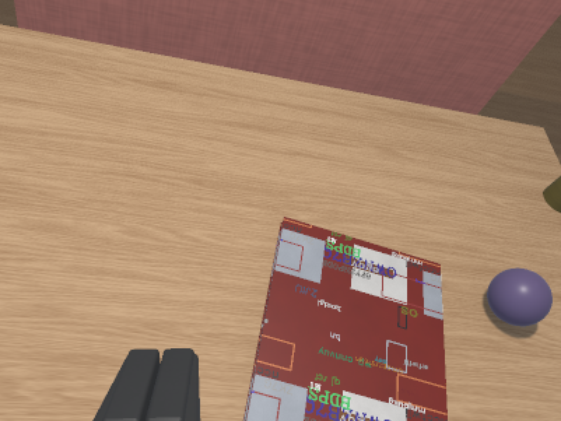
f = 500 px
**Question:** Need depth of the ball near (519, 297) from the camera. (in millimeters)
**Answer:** 490

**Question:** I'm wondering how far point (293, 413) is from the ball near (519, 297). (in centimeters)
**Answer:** 24.5

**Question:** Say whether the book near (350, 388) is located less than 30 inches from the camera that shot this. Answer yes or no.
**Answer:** yes

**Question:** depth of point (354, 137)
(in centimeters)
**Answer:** 62.6

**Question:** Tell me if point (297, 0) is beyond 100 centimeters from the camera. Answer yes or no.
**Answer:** no

